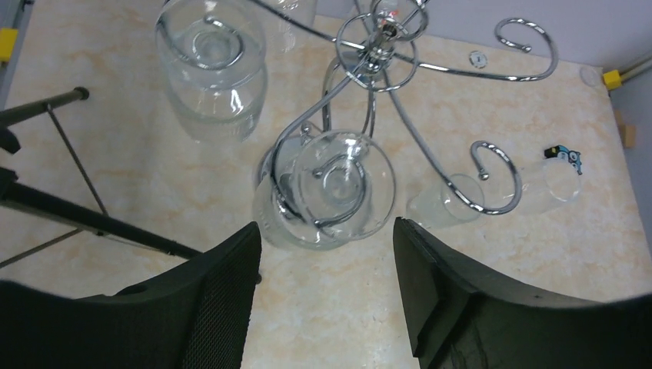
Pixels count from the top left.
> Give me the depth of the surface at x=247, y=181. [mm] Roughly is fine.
497 mm
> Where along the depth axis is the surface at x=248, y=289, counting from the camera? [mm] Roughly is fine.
123 mm
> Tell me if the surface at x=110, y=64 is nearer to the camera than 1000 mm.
Yes
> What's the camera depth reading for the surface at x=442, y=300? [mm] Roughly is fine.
86 mm
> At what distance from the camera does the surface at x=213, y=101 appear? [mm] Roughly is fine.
200 mm
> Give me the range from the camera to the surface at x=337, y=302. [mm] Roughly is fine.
482 mm
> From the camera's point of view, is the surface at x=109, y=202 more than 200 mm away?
Yes
